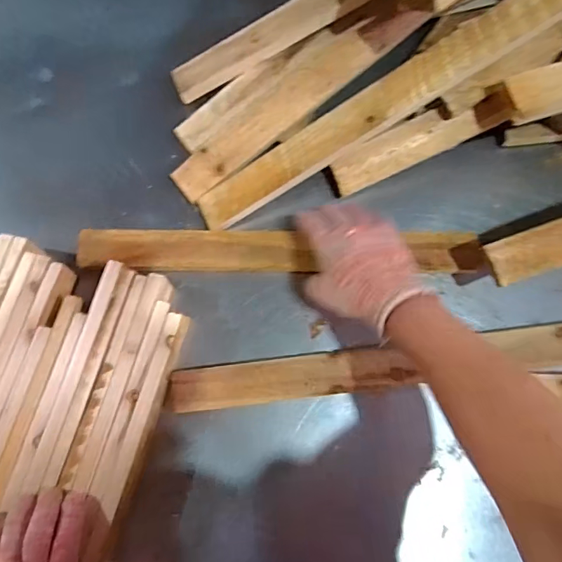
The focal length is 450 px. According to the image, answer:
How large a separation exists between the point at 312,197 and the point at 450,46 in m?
0.229

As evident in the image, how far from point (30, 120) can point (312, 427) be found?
0.562 meters

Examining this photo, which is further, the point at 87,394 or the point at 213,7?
the point at 213,7

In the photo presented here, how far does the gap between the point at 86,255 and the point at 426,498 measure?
0.495 m

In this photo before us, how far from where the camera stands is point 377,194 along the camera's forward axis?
60.5 centimetres

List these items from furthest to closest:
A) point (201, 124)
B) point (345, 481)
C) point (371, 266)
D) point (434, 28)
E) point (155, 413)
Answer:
1. point (434, 28)
2. point (201, 124)
3. point (345, 481)
4. point (155, 413)
5. point (371, 266)

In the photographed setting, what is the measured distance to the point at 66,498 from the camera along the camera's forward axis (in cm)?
44.0

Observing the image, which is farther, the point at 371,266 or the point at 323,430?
the point at 323,430

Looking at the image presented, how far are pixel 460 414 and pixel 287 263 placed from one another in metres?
0.269

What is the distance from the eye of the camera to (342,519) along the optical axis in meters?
0.532

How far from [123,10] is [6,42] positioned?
0.174m

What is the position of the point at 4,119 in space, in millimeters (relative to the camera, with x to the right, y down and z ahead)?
(-386, -224, 616)

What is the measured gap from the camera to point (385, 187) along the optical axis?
0.609 meters

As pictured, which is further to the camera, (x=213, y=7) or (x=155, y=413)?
(x=213, y=7)

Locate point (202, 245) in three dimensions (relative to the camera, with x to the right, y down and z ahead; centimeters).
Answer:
(-9.8, -4.3, 55.8)

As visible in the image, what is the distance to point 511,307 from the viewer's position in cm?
57.9

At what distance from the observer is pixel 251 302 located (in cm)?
56.0

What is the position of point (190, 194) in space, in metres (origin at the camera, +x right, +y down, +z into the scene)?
(-0.117, -0.110, 0.576)

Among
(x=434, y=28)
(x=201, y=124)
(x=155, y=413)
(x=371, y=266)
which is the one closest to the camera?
(x=371, y=266)

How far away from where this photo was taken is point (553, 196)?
2.062 feet

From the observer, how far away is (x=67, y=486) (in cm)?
45.1

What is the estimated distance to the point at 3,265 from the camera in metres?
0.512

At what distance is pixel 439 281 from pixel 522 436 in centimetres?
28.6
